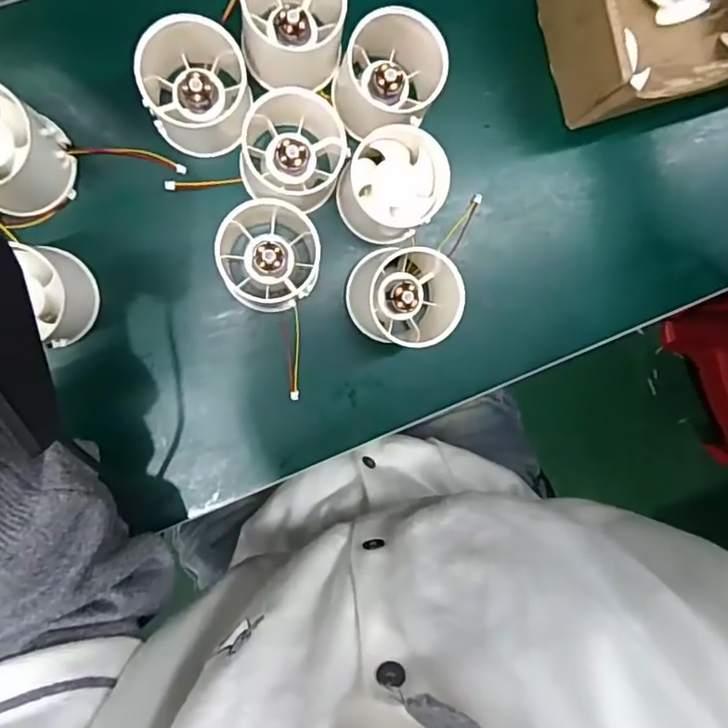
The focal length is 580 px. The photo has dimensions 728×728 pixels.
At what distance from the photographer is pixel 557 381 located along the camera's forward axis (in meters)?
1.404

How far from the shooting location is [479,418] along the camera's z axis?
57.1 centimetres

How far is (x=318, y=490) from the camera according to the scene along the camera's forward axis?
0.485m

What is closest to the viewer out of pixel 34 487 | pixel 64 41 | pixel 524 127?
pixel 34 487

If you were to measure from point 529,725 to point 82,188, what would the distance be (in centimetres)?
33.3

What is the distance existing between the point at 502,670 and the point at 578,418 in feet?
4.109

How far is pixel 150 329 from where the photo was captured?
33.7cm

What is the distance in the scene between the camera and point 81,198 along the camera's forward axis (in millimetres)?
324

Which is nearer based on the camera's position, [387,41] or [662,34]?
[387,41]

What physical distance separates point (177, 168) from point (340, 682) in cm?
27.5

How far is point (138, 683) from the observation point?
25.2cm

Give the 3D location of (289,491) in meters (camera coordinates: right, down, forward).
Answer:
(-0.063, 0.108, 0.495)

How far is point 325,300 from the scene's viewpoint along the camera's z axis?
347 millimetres

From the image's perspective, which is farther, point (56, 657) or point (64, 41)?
point (64, 41)

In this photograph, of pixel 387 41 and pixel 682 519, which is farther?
pixel 682 519

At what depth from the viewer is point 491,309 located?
1.205ft

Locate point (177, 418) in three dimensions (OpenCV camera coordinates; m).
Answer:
(-0.109, 0.032, 0.341)

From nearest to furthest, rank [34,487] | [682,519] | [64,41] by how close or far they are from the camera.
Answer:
[34,487]
[64,41]
[682,519]

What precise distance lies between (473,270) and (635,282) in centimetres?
11.1

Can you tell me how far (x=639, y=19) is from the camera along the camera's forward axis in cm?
35.9

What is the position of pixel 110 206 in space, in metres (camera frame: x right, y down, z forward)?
(-0.142, -0.088, 0.327)

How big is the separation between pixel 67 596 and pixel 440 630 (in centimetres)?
16.2

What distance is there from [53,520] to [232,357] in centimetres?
14.0
